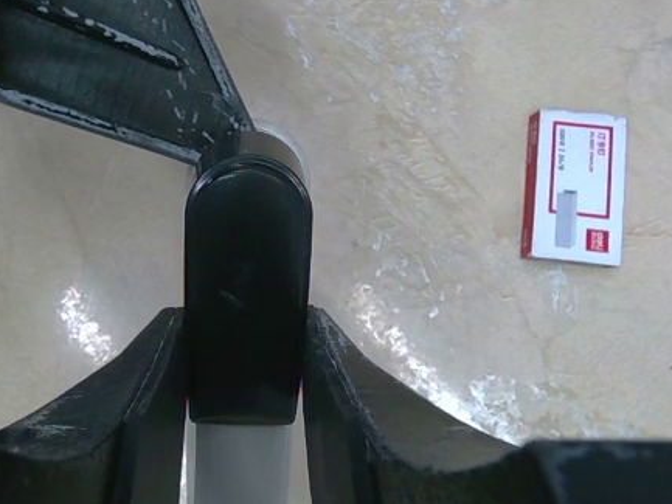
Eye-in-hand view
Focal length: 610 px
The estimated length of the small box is 67 millimetres.
